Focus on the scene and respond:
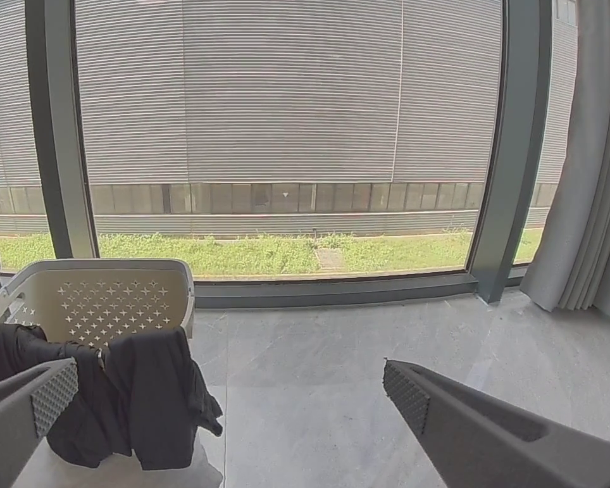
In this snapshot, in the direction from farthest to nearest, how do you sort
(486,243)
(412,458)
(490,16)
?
(486,243)
(490,16)
(412,458)

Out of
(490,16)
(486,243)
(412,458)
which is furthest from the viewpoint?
(486,243)

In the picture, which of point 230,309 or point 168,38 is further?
point 230,309

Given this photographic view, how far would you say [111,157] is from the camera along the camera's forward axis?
884 mm

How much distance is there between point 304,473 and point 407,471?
22.0 cm

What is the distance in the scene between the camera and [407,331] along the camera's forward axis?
42.92 inches

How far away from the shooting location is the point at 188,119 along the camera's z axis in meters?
0.89

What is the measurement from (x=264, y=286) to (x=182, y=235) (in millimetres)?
340

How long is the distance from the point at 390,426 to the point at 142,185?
969mm

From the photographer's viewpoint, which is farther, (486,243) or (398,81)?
(486,243)

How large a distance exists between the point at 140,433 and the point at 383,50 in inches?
44.39

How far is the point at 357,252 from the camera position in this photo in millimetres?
1220

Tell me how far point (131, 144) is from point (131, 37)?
13.00 inches

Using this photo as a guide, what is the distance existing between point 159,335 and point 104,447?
25.8cm

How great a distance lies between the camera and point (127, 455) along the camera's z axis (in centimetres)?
48.5

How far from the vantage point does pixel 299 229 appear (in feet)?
3.71

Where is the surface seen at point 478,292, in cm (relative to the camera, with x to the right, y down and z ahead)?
(69.8, 20.3, 130.3)

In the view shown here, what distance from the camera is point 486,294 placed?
1.26 meters

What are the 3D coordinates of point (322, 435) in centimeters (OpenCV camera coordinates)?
(5.6, 43.7, 72.6)

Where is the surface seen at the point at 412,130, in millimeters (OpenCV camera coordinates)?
(367, -362, 1056)

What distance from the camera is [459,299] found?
1.28m

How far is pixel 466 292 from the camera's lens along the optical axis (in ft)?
4.33

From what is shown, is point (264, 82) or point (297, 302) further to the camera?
point (297, 302)
